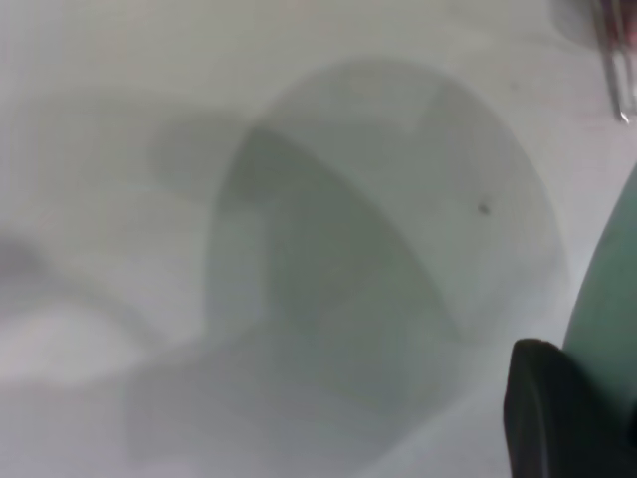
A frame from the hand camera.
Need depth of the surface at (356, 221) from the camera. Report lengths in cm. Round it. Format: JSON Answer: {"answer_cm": 22}
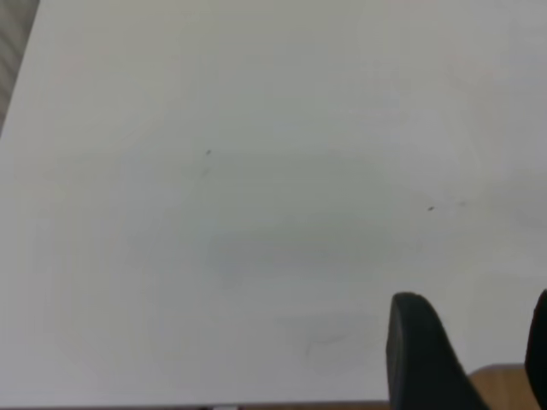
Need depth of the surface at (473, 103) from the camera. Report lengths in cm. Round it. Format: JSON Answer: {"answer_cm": 51}
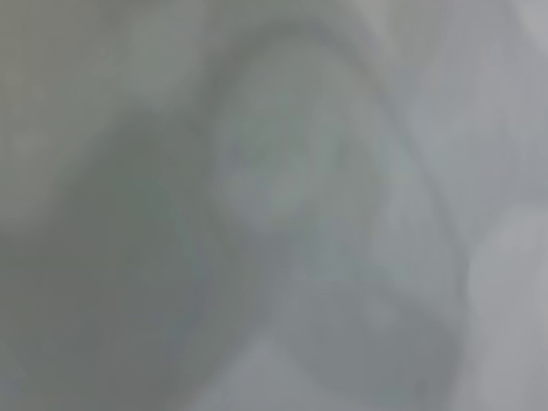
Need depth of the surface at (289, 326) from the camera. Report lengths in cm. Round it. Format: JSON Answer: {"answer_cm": 29}
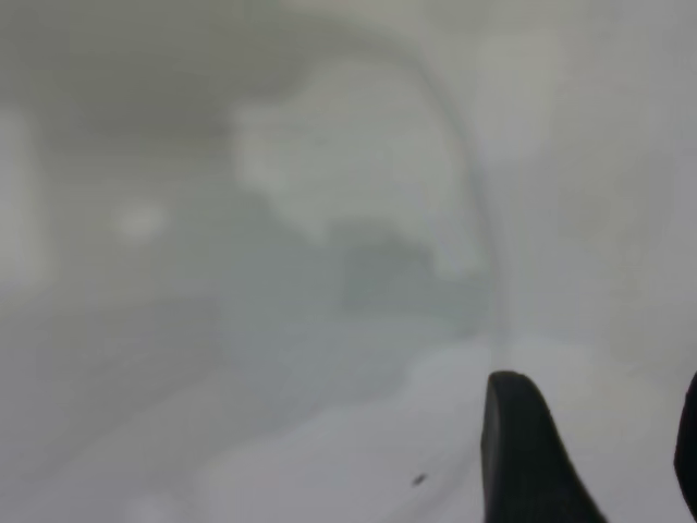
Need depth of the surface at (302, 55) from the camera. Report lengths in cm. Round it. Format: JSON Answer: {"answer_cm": 17}
